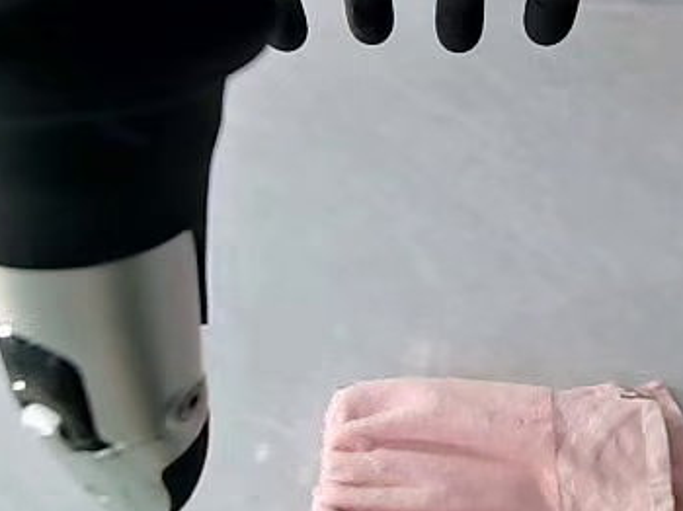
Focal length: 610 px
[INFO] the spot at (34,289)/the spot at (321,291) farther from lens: The spot at (321,291).
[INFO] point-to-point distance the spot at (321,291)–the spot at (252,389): 0.130 m.
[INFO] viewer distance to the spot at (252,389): 0.679 m.
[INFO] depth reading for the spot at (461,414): 0.559 m.
